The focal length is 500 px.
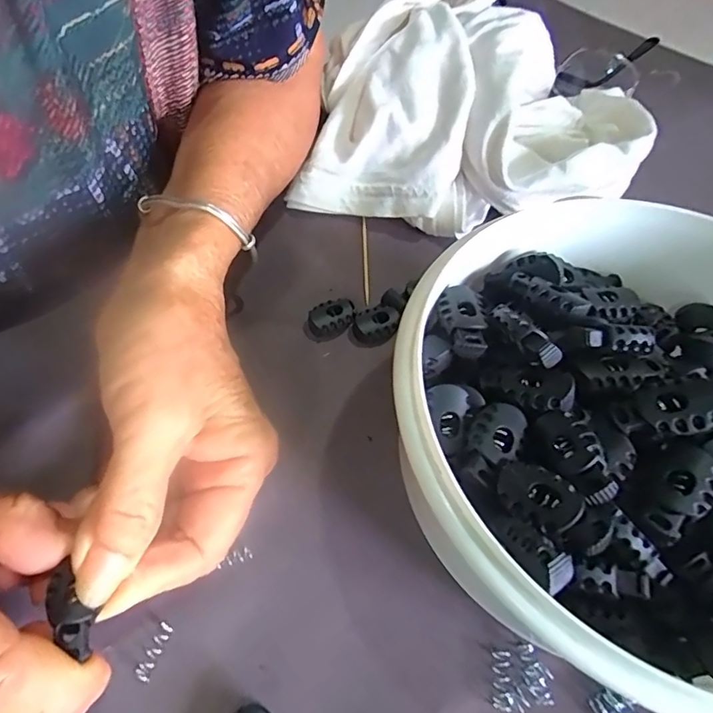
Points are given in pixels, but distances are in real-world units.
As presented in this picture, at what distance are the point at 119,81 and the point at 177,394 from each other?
5.80 inches

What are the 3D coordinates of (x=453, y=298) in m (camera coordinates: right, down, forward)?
(0.034, -0.022, 0.184)

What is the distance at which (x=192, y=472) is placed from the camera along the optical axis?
0.172 meters

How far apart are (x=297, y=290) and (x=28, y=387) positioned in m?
0.135

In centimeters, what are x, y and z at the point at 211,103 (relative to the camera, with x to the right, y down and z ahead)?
(-7.5, -13.0, 24.3)

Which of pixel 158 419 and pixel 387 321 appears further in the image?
pixel 387 321

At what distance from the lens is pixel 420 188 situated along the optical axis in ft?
0.892

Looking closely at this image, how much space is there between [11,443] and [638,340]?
25.0 centimetres

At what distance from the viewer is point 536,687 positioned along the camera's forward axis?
0.183m

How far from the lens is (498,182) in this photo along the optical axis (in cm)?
26.9

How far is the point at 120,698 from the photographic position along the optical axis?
16.7 cm

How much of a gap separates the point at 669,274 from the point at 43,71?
10.11 inches

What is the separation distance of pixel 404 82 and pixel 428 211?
73 millimetres

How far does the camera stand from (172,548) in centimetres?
16.4

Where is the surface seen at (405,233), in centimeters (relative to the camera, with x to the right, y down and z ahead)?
(2.7, -7.2, 29.0)

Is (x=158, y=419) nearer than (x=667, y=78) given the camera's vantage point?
Yes

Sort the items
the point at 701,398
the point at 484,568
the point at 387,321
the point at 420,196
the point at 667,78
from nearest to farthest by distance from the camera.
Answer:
the point at 484,568
the point at 701,398
the point at 387,321
the point at 420,196
the point at 667,78

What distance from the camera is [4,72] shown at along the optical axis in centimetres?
16.0

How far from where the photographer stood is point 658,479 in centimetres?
15.7

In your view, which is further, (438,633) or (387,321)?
(387,321)

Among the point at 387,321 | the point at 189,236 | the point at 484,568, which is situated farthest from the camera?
the point at 387,321

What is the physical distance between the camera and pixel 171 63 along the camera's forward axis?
230mm

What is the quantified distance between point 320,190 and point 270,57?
7.1cm
